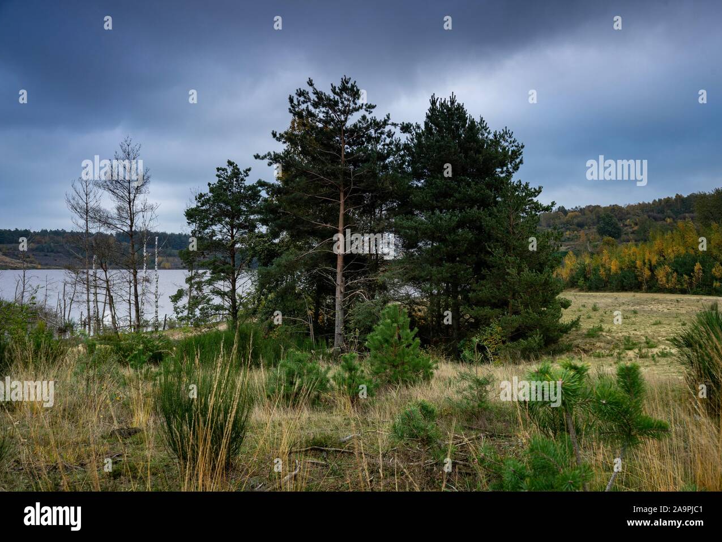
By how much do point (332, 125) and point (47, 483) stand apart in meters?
14.8

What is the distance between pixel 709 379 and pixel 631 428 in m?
3.46

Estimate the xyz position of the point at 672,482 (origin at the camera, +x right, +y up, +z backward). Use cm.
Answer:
(223, -151, -251)

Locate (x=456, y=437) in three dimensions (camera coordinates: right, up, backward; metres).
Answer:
(0.95, -1.65, -3.50)

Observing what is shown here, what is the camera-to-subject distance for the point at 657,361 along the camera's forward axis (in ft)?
40.0

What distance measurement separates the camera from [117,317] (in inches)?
695

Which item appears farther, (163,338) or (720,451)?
(163,338)

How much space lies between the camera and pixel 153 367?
751cm

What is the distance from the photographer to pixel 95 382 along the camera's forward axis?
506 cm

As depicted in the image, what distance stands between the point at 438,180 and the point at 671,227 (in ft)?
128

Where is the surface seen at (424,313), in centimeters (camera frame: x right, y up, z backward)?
(336, -223, -1848)

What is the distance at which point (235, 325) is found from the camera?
39.4ft

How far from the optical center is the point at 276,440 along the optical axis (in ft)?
11.2

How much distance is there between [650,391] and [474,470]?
180 inches

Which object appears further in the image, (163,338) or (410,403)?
(163,338)

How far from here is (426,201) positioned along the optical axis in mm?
15937

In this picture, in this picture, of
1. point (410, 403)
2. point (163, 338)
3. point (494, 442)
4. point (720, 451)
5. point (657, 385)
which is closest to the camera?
point (720, 451)

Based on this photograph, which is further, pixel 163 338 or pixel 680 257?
pixel 680 257

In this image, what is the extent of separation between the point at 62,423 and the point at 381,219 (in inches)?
561

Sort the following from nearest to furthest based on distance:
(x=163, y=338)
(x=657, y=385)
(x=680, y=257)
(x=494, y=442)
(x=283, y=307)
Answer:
(x=494, y=442) → (x=657, y=385) → (x=163, y=338) → (x=283, y=307) → (x=680, y=257)

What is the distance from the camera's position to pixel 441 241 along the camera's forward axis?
53.7 ft

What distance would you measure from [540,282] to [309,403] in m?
12.3

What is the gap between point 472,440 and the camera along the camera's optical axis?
11.1 feet
